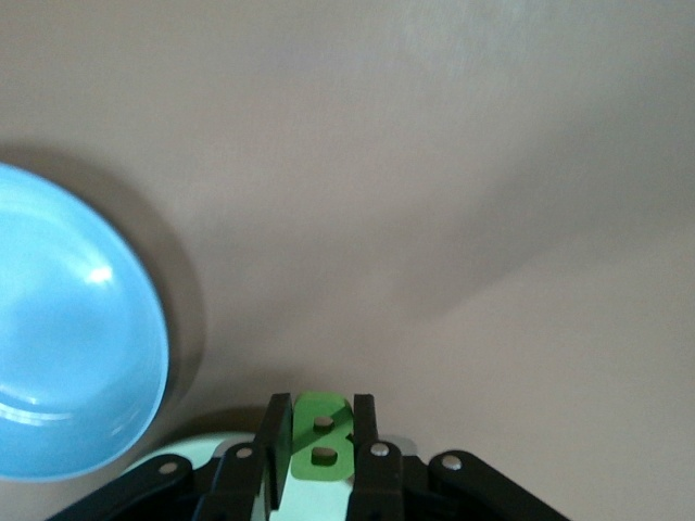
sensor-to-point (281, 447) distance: 13 cm
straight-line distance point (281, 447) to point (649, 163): 24 cm
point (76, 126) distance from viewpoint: 23 cm
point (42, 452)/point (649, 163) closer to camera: Point (649, 163)
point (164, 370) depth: 24 cm
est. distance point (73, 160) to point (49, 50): 6 cm
